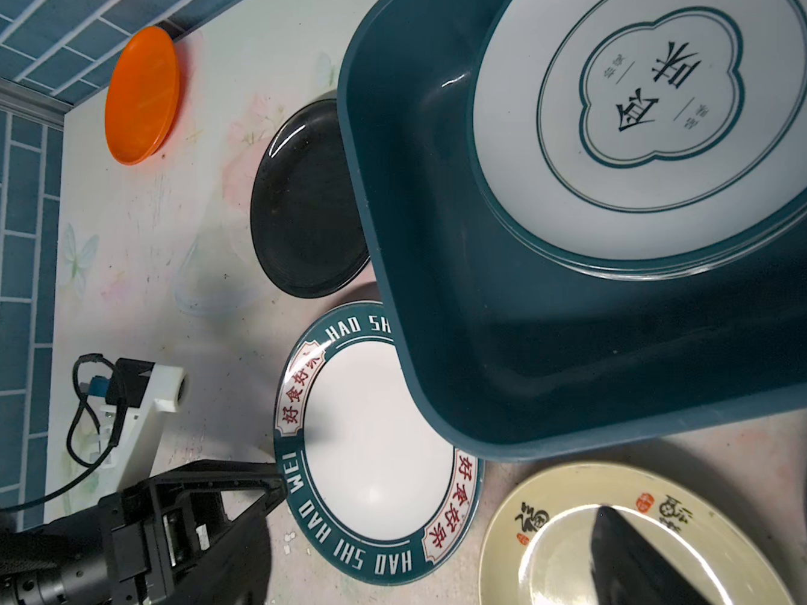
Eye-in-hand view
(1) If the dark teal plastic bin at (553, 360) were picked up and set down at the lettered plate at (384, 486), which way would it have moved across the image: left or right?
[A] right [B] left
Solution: B
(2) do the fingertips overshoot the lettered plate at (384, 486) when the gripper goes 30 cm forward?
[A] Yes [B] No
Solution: A
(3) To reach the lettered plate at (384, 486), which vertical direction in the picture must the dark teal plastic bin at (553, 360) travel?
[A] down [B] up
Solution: A
